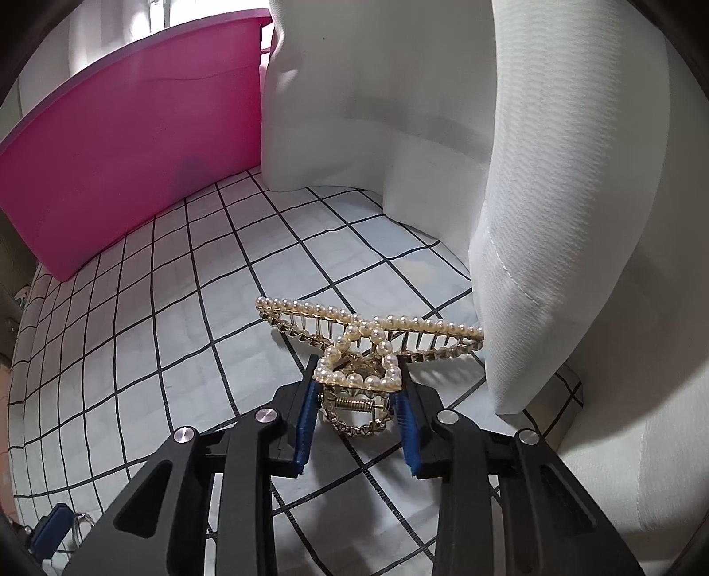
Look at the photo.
Query: What distance is point column 221, row 105 from the camera at?
Result: Depth: 18.8 centimeters.
Query: How much distance lies between point column 277, row 230 and point column 306, row 485, point to point?
Result: Approximately 16.9 centimeters.
Query: For this image, determine the depth of point column 414, row 497.
Result: That's 9.0 centimeters.
Query: Depth to point column 305, row 278, please.
Result: 16.5 centimeters, roughly.
Query: Along the viewing direction, how far away is point column 306, row 485?
Result: About 9.4 centimeters from the camera.
Query: If I'm looking through this camera, how far away is point column 426, row 348?
Result: The depth is 13.0 centimeters.
Query: Point column 277, row 230 is how far from the camera?
Result: 19.5 centimeters.
